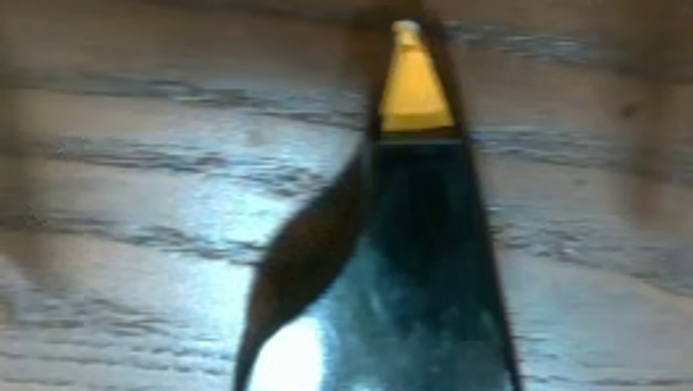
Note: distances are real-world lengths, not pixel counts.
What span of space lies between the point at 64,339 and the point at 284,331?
1.53 inches

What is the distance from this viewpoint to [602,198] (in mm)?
114

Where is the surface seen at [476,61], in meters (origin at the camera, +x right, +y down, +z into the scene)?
(0.016, -0.017, 0.107)

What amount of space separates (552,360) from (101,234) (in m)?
0.07

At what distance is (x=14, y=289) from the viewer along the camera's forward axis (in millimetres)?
121

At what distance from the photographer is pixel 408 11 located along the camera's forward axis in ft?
0.34

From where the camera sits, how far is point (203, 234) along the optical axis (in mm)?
116

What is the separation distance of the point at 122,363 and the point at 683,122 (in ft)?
0.28

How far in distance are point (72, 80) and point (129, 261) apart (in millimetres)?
26

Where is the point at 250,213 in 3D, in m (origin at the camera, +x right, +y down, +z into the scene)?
(-0.013, 0.003, 0.115)

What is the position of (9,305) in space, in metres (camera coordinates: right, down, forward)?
(-0.049, 0.016, 0.122)

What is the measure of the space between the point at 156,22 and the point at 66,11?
0.036 ft

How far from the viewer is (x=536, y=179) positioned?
0.11 meters

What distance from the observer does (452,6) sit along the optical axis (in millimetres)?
104

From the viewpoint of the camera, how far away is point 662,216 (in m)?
0.12

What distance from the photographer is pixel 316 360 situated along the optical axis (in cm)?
10.6

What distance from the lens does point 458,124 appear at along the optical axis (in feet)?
0.36

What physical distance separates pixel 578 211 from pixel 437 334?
27mm
